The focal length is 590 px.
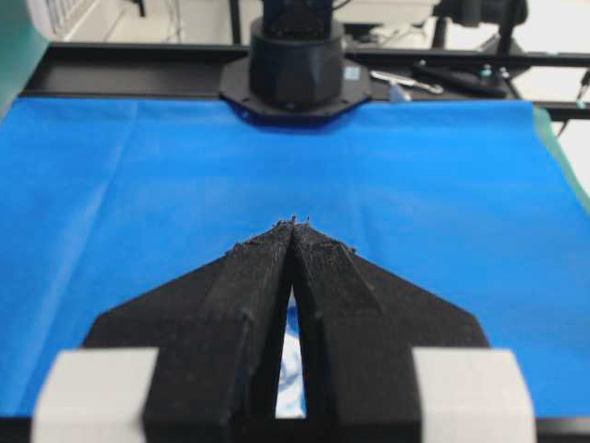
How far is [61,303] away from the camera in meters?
0.10

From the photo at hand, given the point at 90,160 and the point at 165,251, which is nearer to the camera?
the point at 165,251

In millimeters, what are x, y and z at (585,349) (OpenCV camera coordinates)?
(43, 19, 88)

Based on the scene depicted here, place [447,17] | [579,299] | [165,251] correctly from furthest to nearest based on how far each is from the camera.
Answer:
[447,17] → [165,251] → [579,299]

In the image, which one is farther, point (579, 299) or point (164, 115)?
point (164, 115)

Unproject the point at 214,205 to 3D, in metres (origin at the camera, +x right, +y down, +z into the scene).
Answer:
(-0.084, -0.016, 0.614)

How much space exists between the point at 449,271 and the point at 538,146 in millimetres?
660

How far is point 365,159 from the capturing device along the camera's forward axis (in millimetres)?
700

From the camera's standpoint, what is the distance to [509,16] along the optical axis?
2.908ft

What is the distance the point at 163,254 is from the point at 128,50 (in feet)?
2.82

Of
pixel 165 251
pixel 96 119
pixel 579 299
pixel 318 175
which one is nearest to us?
pixel 579 299

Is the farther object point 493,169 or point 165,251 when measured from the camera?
point 493,169

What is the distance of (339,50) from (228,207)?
281 mm

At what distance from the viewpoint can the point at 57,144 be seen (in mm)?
716

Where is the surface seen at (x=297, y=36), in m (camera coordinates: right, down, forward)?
(0.003, -0.232, 0.741)

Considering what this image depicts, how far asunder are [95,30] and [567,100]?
9.452ft

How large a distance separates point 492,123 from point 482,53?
0.21 metres

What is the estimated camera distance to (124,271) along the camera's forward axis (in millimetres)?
127

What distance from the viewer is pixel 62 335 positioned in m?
0.10

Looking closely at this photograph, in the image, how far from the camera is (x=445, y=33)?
226.5cm

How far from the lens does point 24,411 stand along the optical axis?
9.0 centimetres

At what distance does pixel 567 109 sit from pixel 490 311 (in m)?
0.78

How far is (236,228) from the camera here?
58.3 centimetres
